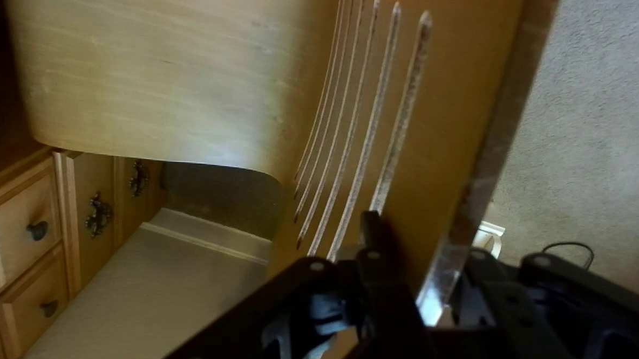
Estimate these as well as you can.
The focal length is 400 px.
**Question:** Estimate how far from the lens pixel (590, 226) is.
**Answer:** Around 1004 millimetres.

**Question:** Give an estimate of the distance between pixel (415, 192) and pixel (270, 188).
**Answer:** Around 994 millimetres.

**Question:** I want to know how far pixel (415, 192) is from the camera.
**Answer:** Around 129 millimetres.

**Question:** what is distance of pixel (197, 260) to the camera
**Answer:** Around 1069 millimetres.

**Question:** How far would I have to move to get from pixel (464, 63) to pixel (502, 82) in a straight line?
**Answer:** Around 19 millimetres.

